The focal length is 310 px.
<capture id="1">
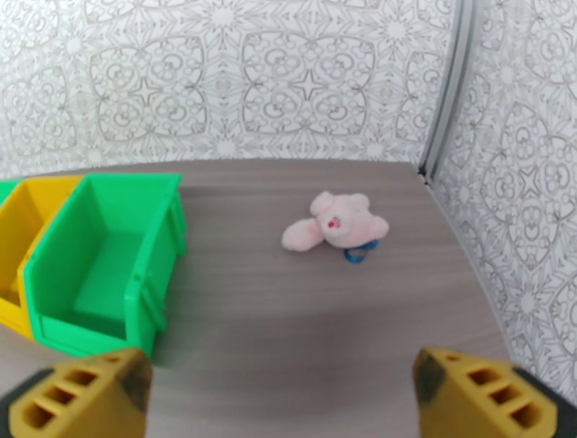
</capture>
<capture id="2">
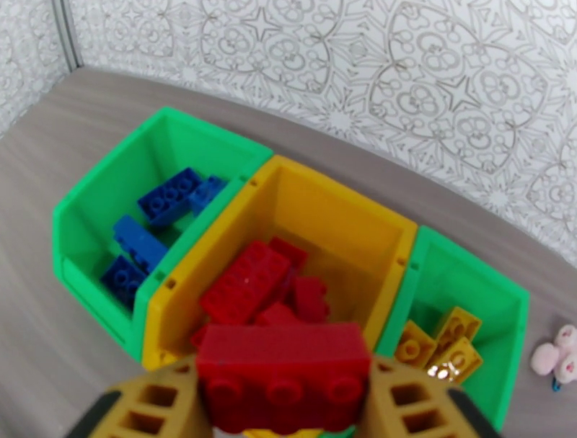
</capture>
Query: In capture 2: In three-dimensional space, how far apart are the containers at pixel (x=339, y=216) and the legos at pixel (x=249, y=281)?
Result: 8.3 centimetres.
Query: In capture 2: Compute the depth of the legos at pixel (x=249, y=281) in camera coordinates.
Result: 20.0 centimetres.
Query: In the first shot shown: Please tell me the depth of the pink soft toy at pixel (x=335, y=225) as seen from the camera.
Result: 29.2 centimetres.
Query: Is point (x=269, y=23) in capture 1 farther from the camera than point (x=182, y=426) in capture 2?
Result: Yes.
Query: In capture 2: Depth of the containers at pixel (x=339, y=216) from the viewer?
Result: 22.6 centimetres.
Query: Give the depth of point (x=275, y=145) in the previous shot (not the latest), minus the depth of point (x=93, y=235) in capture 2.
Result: 24.3 centimetres.
